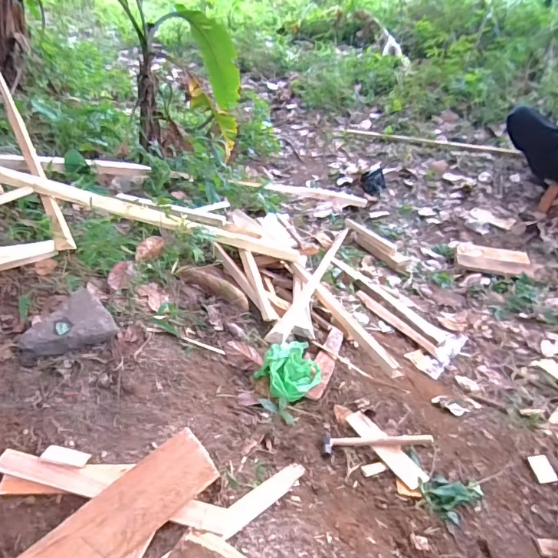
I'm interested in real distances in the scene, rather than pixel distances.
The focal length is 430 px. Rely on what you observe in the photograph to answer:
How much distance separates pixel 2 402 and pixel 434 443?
2.940ft

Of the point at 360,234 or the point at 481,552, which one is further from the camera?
the point at 360,234

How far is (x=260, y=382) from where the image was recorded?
1072 millimetres

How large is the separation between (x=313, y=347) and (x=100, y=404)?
0.572 m

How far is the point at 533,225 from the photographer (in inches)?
83.97

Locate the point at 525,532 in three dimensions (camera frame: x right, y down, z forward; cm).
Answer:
(49.7, 51.1, 87.6)

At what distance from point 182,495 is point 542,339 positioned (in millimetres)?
1354

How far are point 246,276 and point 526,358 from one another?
94.5cm

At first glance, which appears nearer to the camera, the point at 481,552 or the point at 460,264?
the point at 481,552

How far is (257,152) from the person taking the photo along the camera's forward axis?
2616 mm

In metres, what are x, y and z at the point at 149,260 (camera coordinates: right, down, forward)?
(-0.326, -0.047, 1.090)

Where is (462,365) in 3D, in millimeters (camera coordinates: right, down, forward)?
(575, 270, 1361)

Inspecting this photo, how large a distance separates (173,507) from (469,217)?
1.988 m

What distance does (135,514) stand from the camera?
66.5cm

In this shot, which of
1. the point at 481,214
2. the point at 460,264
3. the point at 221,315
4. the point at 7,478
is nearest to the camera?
the point at 7,478

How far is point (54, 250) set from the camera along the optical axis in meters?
1.044

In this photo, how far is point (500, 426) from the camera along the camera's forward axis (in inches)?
42.52

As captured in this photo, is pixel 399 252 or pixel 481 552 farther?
pixel 399 252

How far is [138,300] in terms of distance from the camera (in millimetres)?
1047

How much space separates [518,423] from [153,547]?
90.9cm

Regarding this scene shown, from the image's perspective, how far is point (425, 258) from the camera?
75.95 inches

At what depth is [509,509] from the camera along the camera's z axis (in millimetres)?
898

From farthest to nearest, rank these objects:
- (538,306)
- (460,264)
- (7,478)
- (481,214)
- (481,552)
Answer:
(481,214)
(460,264)
(538,306)
(481,552)
(7,478)
